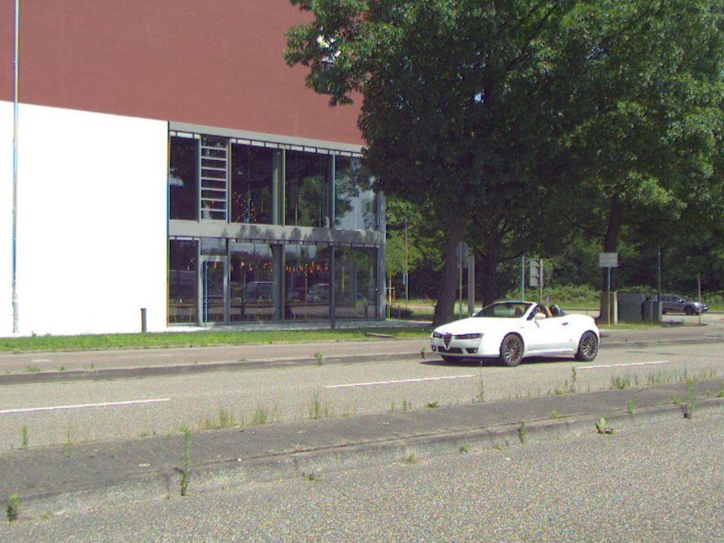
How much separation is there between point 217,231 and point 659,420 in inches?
838

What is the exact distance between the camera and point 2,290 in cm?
2235

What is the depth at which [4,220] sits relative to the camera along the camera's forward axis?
22.4m

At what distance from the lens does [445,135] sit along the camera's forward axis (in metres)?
23.0

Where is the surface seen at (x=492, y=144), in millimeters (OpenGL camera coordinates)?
(3929, 3763, -23225)

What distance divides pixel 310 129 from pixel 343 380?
1947cm

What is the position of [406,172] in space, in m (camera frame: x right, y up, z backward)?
(1.35, 3.05, -23.93)

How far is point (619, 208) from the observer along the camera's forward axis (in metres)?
42.3

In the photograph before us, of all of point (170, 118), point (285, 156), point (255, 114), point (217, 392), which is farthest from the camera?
point (285, 156)

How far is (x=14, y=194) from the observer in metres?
22.6

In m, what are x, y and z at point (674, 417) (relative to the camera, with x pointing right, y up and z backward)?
(3.18, -1.45, -8.03)

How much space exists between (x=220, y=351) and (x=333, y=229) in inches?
614

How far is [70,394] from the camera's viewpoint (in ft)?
32.1

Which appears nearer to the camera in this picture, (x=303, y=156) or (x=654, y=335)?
(x=654, y=335)

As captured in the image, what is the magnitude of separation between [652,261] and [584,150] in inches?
2488

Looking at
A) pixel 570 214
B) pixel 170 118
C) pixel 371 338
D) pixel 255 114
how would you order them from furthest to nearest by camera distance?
pixel 570 214
pixel 255 114
pixel 170 118
pixel 371 338

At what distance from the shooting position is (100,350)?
14.9 meters

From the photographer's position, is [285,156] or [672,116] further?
[285,156]

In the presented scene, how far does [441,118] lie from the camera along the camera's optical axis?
2197 cm

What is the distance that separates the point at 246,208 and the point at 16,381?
2279cm

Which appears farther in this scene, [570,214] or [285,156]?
[570,214]

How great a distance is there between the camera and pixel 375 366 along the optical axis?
46.8 ft

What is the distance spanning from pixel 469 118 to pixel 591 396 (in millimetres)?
15802
